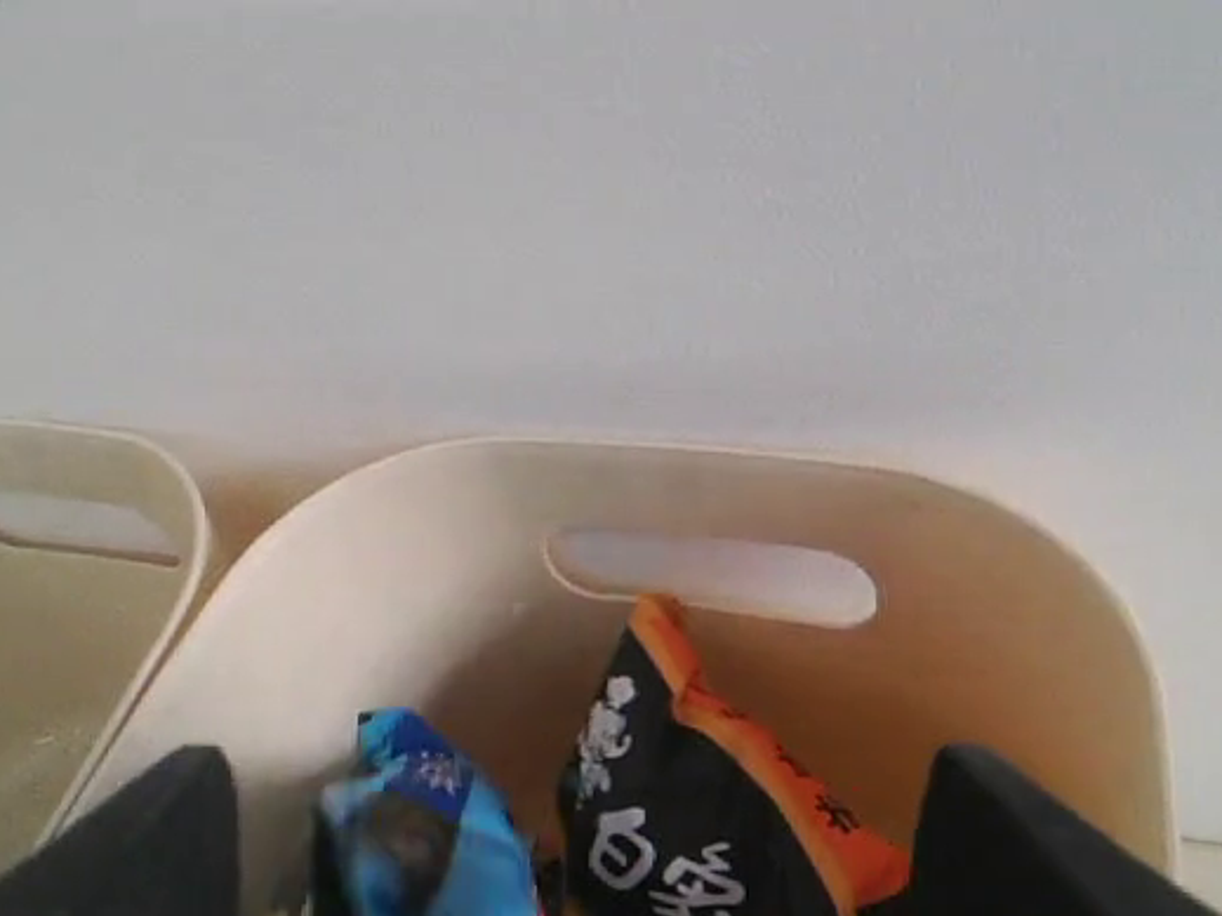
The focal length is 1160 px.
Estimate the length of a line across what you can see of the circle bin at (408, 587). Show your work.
Real span ≈ 17.5 cm
Opposite edges: (155, 687), (1136, 639)
Apparent span = √((1136 − 155)² + (687 − 639)²) = 982 px
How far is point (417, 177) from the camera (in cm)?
19.8
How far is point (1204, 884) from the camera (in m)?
0.297
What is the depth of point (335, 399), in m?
0.257
